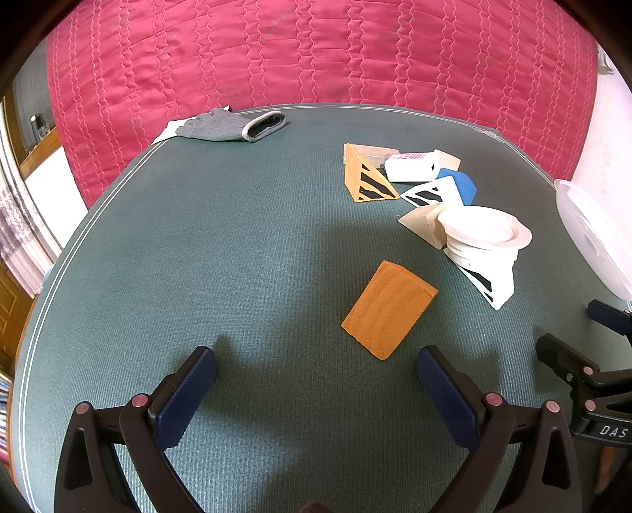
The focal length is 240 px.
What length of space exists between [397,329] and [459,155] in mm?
300

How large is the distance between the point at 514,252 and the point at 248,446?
173mm

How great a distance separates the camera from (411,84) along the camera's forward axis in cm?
37.3

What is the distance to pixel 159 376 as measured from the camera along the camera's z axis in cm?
10.5

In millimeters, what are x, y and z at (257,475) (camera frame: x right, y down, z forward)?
(-26, 88, 79)

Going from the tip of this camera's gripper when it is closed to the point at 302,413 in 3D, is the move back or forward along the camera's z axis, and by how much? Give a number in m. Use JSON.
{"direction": "back", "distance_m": 0.032}

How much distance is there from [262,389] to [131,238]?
0.18 meters

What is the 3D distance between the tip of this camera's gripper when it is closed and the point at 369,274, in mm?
51

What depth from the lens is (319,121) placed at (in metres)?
0.33

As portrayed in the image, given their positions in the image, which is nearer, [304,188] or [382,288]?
[382,288]

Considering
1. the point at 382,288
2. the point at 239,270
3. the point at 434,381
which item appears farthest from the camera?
the point at 239,270

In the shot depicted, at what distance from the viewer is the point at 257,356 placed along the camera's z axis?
11.5 cm

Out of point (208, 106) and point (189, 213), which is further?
point (208, 106)

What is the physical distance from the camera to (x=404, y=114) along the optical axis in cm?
37.5

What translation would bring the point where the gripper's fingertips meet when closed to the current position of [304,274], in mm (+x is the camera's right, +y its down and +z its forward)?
(-8, -36, 15)

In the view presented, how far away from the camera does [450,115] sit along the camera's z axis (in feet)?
1.37

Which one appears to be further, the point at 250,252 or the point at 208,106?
the point at 208,106

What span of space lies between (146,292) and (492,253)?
221mm

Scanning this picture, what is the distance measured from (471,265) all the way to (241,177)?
21.4cm

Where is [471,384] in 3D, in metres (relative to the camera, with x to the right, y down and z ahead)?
(0.057, 0.040, 0.070)

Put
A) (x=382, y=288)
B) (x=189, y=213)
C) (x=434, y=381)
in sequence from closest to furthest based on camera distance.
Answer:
(x=434, y=381) → (x=382, y=288) → (x=189, y=213)

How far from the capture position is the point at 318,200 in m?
0.19

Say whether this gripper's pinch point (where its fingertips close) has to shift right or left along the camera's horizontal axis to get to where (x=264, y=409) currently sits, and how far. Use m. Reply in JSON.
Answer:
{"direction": "left", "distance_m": 0.024}

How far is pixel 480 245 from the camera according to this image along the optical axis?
0.375ft

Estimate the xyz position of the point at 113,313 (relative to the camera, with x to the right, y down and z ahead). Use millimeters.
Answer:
(-145, 25, 126)

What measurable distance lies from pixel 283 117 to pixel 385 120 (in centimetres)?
17.5

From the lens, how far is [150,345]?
11.5 centimetres
